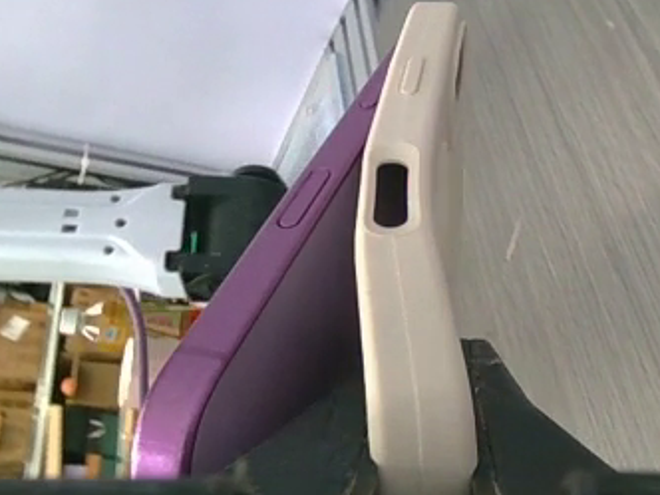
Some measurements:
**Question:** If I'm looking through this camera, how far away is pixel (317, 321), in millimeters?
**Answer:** 114 millimeters

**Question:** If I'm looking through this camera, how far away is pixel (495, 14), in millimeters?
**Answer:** 485 millimeters

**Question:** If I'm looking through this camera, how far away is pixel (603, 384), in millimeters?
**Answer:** 336 millimeters

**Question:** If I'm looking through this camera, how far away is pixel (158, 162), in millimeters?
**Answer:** 888 millimeters

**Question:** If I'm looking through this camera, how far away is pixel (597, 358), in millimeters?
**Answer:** 344 millimeters

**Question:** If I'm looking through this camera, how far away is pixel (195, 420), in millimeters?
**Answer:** 93 millimeters

